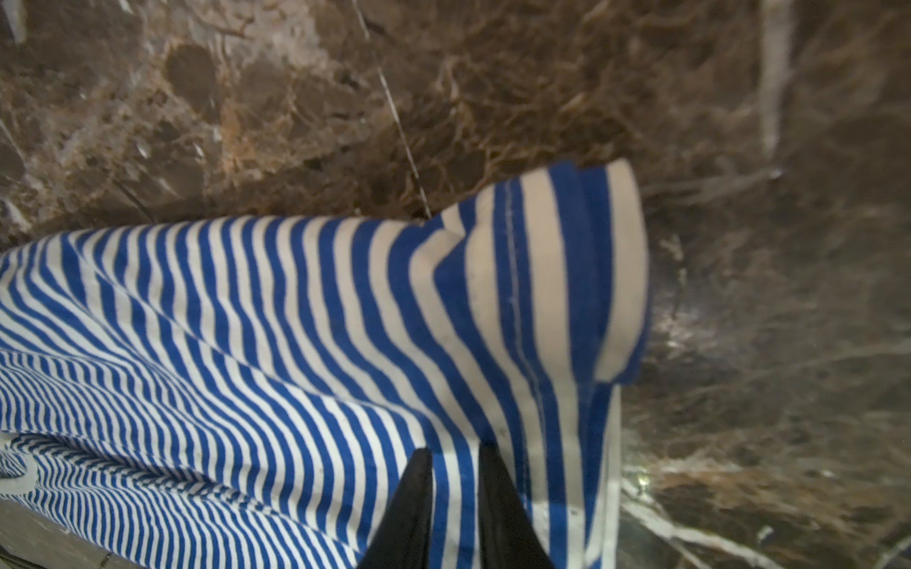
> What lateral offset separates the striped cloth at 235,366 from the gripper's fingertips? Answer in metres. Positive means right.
-0.077
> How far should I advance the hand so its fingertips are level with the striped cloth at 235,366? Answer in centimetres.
2.4
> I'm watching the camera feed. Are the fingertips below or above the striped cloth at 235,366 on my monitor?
below
